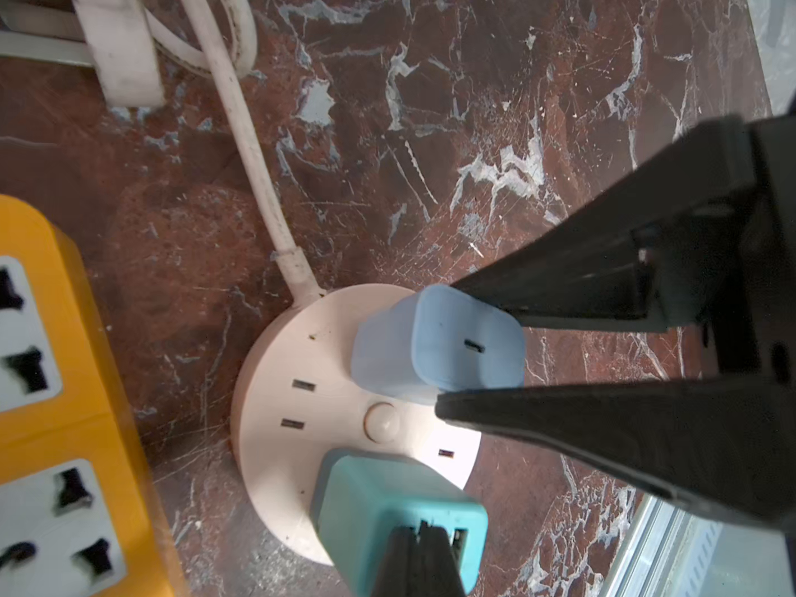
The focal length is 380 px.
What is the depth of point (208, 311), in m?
0.140
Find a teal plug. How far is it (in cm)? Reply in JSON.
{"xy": [383, 506], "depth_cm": 9.5}
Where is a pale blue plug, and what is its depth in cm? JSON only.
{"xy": [436, 348], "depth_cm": 10.2}
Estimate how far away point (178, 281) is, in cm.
13.5
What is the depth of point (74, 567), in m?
0.097
